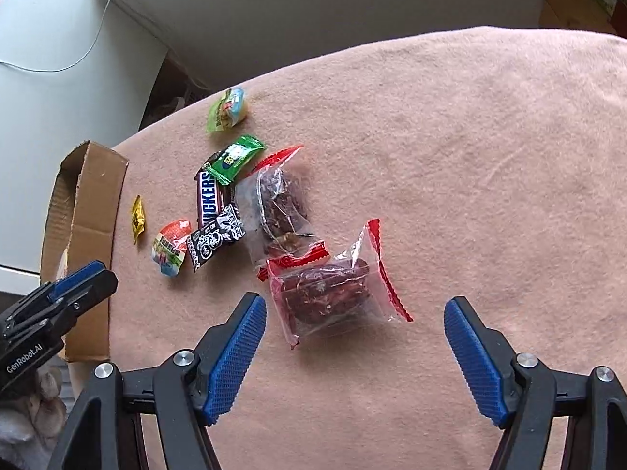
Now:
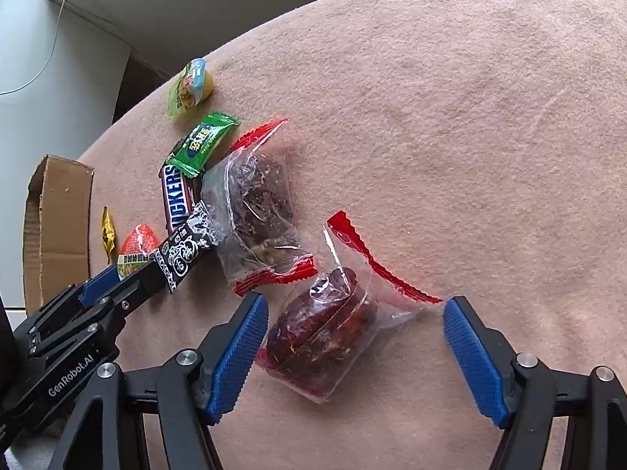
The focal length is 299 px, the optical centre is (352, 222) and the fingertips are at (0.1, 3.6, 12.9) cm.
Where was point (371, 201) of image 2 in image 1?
[357, 221]
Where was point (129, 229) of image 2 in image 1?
[159, 218]
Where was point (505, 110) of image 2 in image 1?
[468, 162]
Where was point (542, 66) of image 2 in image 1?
[506, 128]
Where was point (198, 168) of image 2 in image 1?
[229, 178]
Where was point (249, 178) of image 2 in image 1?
[277, 185]
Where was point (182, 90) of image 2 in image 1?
[221, 111]
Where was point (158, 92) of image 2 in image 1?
[198, 105]
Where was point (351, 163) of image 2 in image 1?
[346, 191]
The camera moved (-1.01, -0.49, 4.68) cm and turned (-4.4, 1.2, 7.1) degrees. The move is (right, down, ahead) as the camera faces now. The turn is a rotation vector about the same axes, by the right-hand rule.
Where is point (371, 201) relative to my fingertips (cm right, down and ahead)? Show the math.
Match in image 1: (357, 221)
Lens distortion: small
Without the rotation = (357, 221) rotated by (4.4, -1.2, -7.1) degrees = (349, 198)
Shift in x = 349 - 371 = -22 px
Pixels from centre = 349 - 352 = -3 px
Depth = (focal length · move right - pixels from centre · move ahead) / shift = (299 · (-1.01) - (-3) · 4.68) / (-22) = (-301.99 - (-14.04)) / (-22) = -287.95 / (-22) = 13.1 cm
Right of the camera = (x - centre x) · depth / focal length = (371 - 352) · 13.1 / 299 = 0.8 cm
Down from the camera = (y - centre y) · depth / focal length = (201 - 222) · 13.1 / 299 = -0.9 cm
Offset = (right, down, depth) - fingertips = (0.8, -0.9, 13.1) - (0.1, 3.6, 12.9) = (0.7, -4.5, 0.2) cm
Between the fingers? no
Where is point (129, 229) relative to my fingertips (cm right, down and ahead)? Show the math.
Match in image 1: (159, 218)
Lens distortion: too large to triangulate
Estimated depth ≈ 19.1 cm
Right of the camera ≈ -17.8 cm
Down from the camera ≈ 0.6 cm
Offset = (right, down, depth) - fingertips = (-17.8, 0.6, 19.1) - (0.1, 3.6, 12.9) = (-17.9, -3.0, 6.2) cm
Between the fingers? no
